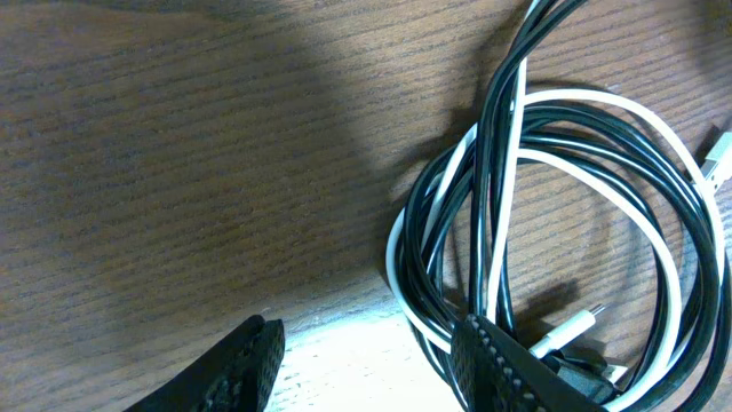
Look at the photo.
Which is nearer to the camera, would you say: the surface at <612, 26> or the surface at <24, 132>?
surface at <24, 132>
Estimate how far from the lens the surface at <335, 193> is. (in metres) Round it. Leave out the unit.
0.12
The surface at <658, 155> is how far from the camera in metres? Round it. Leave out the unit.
0.14
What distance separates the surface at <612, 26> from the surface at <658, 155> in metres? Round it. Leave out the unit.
0.05
